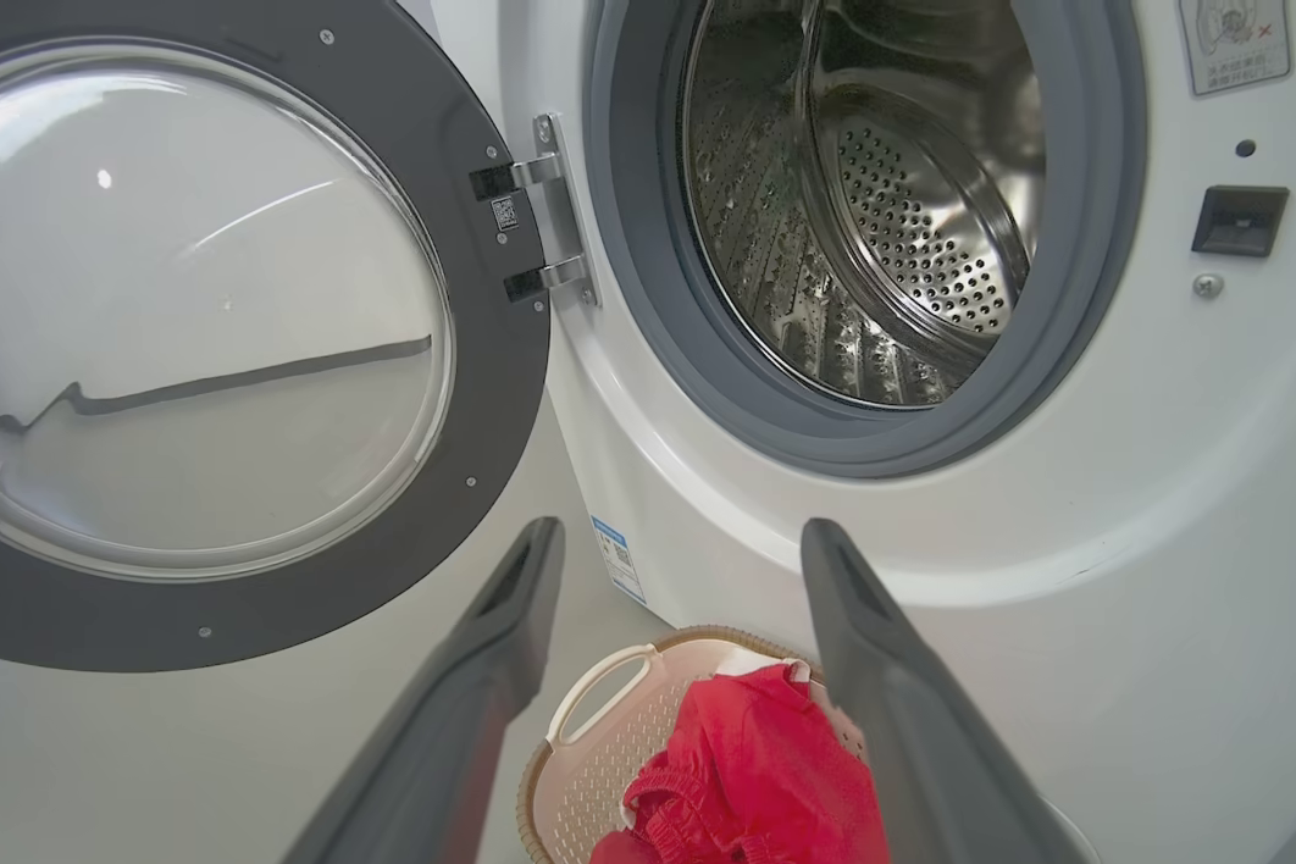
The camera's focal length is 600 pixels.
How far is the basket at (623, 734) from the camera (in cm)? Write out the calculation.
Physical span: about 20.1 cm
Edges: (521, 836), (731, 629)
Span in pixels = sqrt((731 - 521)^2 + (836 - 629)^2) = 295 px
Distance = focal length * physical span / span in pixels = 600 * 20.1 / 295 = 40.9 cm
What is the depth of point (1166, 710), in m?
0.254
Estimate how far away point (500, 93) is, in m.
0.413
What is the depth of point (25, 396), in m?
0.322
